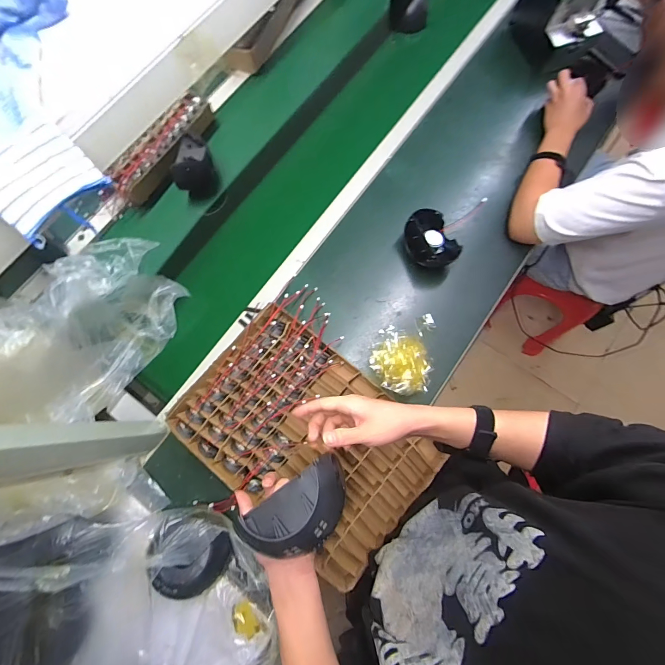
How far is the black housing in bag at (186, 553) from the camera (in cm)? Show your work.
Opposite edges: (191, 507), (191, 598)
Real size ≈ 15.1 cm
Size in the image = 598 − 507 = 91 px
Focal length ≈ 340 px
Distance from the camera = focal length × real size / size in the image = 340 × 15.1 / 91 = 56.4 cm
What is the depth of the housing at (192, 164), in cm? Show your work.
Opposite edges: (193, 136), (193, 202)
Real size ≈ 15.4 cm
Size in the image = 202 − 136 = 66 px
Distance from the camera = focal length × real size / size in the image = 340 × 15.4 / 66 = 79.3 cm
